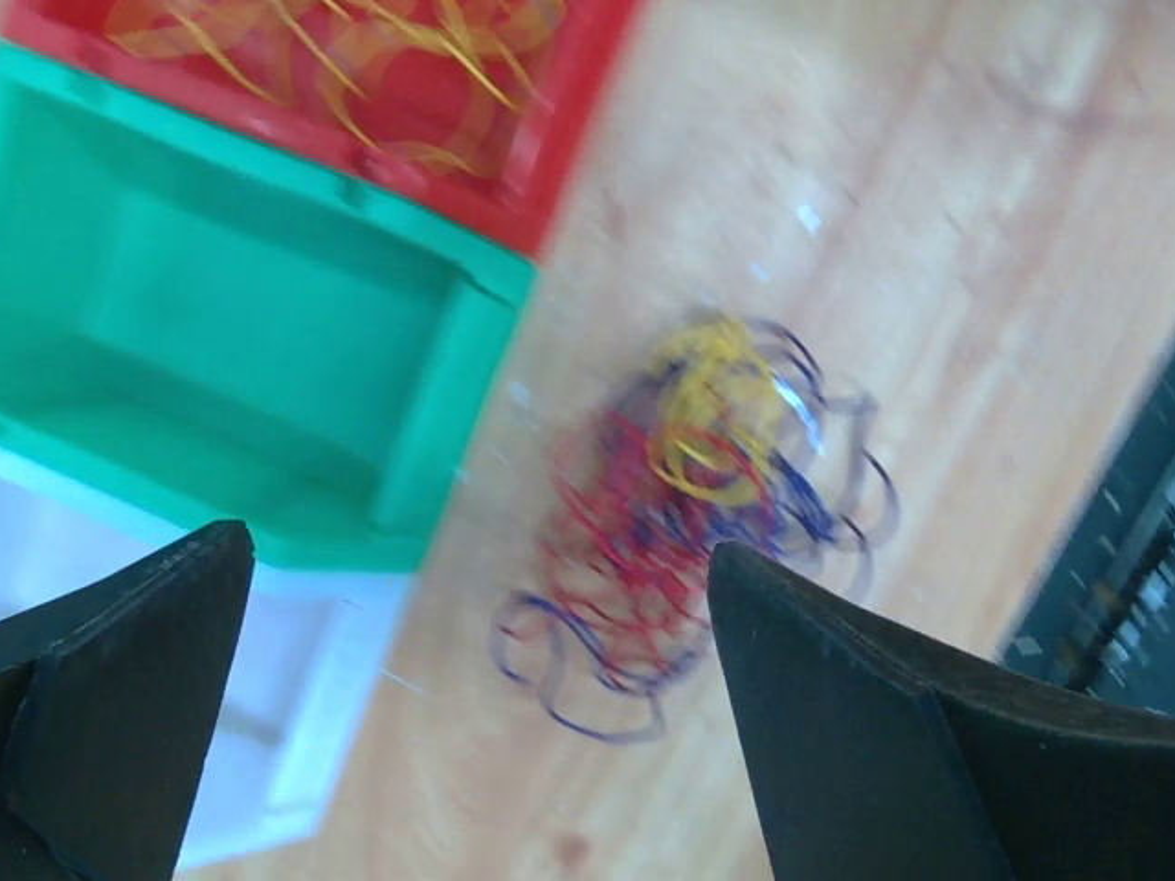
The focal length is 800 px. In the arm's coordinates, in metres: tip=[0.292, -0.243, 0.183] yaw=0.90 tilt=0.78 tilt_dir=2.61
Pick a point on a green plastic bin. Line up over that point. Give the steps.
Green plastic bin: at (215, 329)
Going straight down, the gripper lands at: (539, 452)
Gap right in the image ≈ -0.132 m
Gap up in the image ≈ 0.047 m
Image right, in the arm's axes = (cos(yaw), sin(yaw)) = (cos(0.90), sin(0.90)) = (0.622, 0.783)
Image up, in the arm's axes = (-sin(yaw), cos(yaw)) = (-0.783, 0.622)
Move = gap right × image right + gap up × image up = -0.132 × (0.622, 0.783) + 0.047 × (-0.783, 0.622) = (-0.119, -0.074) m
New position = tip + move = (0.292, -0.243) + (-0.119, -0.074) = (0.173, -0.317) m
Distance to move = √((-0.119)² + (-0.074)²) = 0.140 m
Already lined up (within 0.02 m)? 0.140 ≥ 0.02, so no
